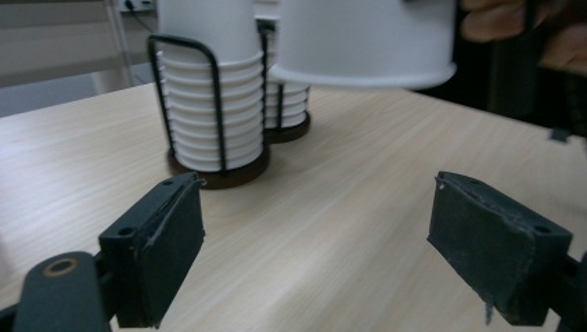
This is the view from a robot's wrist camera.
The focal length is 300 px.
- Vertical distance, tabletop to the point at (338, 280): 0.000 m
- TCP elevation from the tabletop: 0.109 m
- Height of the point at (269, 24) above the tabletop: 0.130 m
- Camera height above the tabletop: 0.179 m
